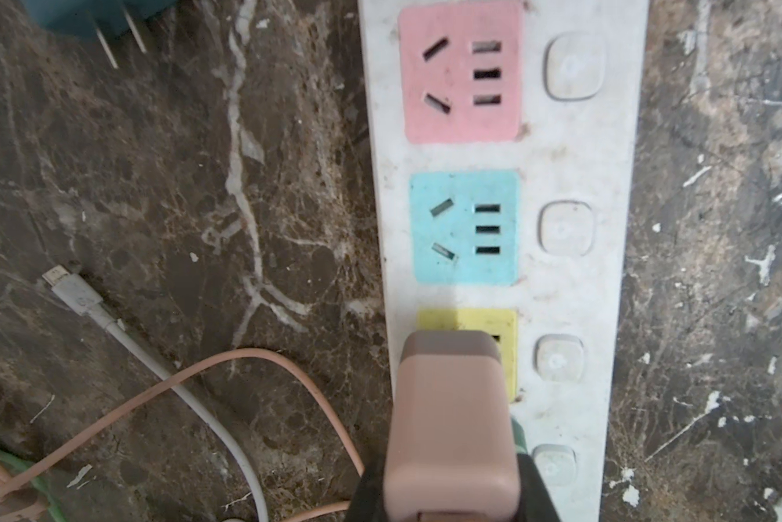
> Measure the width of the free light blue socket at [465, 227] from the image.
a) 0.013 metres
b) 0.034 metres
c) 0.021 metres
b
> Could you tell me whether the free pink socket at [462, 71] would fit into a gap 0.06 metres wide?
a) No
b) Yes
b
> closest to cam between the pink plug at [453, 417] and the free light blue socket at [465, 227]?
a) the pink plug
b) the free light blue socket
a
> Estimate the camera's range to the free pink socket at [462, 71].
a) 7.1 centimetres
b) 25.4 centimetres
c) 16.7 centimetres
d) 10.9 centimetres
d
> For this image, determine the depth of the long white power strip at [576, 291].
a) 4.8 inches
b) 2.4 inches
a
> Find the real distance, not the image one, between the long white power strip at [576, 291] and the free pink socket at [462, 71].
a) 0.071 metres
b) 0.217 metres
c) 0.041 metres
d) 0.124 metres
a
